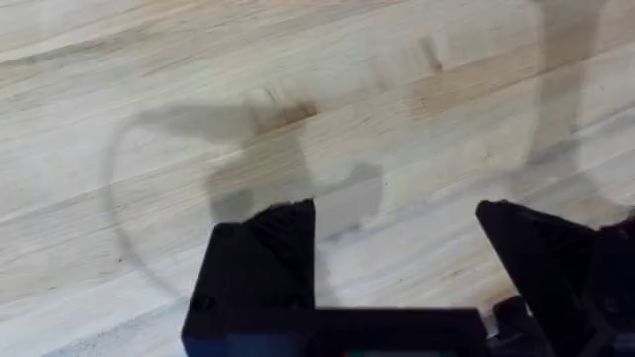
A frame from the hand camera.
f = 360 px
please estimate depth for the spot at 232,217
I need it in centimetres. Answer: I'd say 39.7 cm.
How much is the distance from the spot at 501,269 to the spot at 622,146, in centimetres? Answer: Just about 25.6 cm.
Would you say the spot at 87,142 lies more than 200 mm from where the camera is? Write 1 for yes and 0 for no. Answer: 1
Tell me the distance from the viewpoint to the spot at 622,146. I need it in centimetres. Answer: Around 51.7 cm.
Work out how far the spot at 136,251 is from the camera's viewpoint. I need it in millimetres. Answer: Its depth is about 377 mm.
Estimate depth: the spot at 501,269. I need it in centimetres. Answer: Depth: 48.5 cm.
